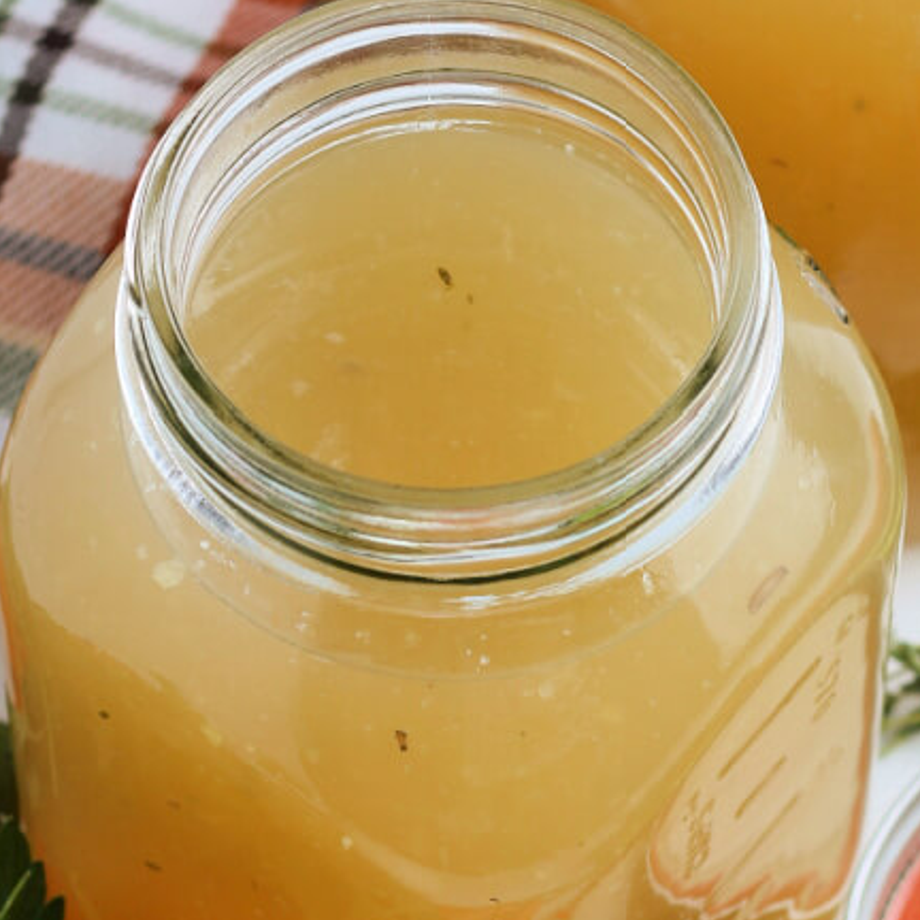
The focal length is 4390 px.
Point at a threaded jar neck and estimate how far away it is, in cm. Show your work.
Pixel: (444, 90)
Edges: (124, 307), (763, 243)
Span in pixels = sqrt((763 - 124)^2 + (307 - 243)^2) = 642 px
Actual span: about 7.6 cm
Distance from the camera = focal length * actual span / span in pixels = 4390 * 7.6 / 642 = 52.0 cm
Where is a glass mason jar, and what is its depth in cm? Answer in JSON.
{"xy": [448, 593], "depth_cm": 50.0}
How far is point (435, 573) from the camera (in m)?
0.49
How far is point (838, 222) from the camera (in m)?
0.59
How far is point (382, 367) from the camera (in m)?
0.54
